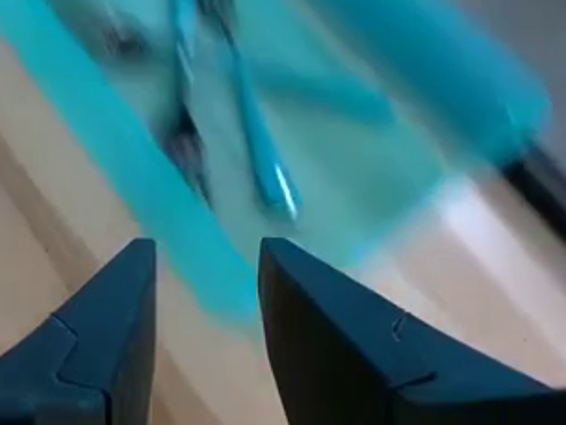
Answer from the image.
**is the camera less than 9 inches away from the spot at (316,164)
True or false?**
false

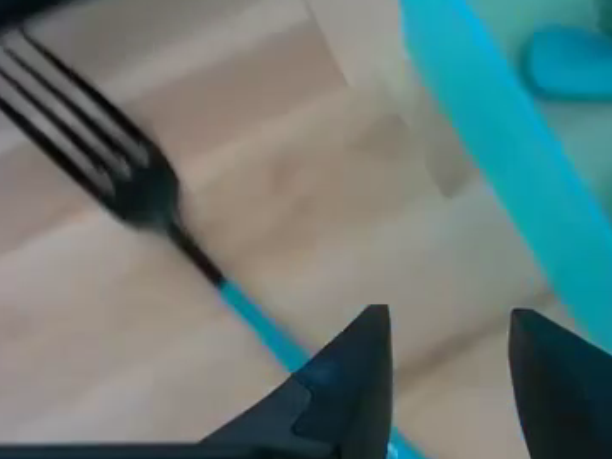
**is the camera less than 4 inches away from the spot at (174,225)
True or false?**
false

